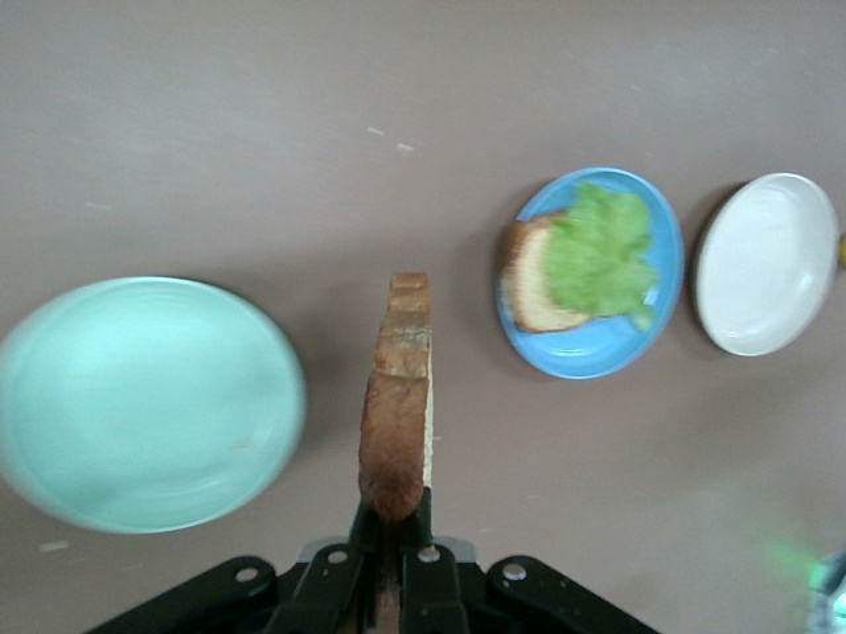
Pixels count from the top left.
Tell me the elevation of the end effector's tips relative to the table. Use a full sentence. The tool tip's height over the table is 280 mm.
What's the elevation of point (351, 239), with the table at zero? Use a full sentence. Measured up from the table, point (351, 239) is at 0 mm.
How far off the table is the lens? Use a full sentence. The lens's height over the table is 419 mm.
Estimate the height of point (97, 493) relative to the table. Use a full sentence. Point (97, 493) is 16 mm above the table.
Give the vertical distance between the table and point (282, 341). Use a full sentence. Point (282, 341) is 17 mm above the table.
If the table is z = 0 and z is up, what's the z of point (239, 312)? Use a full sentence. Measured up from the table, point (239, 312) is at 16 mm.
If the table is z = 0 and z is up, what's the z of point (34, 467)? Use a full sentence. Point (34, 467) is 20 mm above the table.
